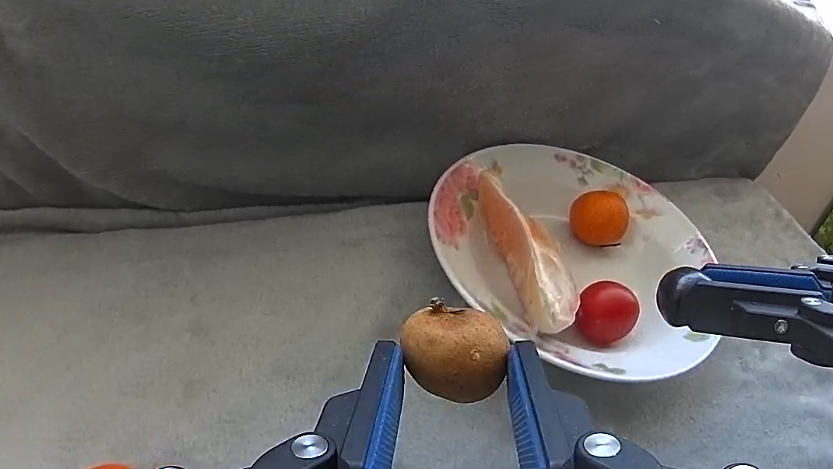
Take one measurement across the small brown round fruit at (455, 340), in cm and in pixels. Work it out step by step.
Actual span ≈ 2.4 cm
Edges: (439, 396), (466, 308)
Span in pixels = √((466 − 439)² + (396 − 308)²) = 92 px
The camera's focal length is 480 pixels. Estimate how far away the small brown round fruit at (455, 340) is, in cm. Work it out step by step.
Depth = focal length × actual span / span in pixels = 480 × 2.4 / 92 = 12.5 cm
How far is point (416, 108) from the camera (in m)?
0.247
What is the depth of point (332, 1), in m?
0.180
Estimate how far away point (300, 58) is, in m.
0.194
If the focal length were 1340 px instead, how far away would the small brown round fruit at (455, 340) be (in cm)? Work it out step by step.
Depth = focal length × actual span / span in pixels = 1340 × 2.4 / 92 = 35.0 cm
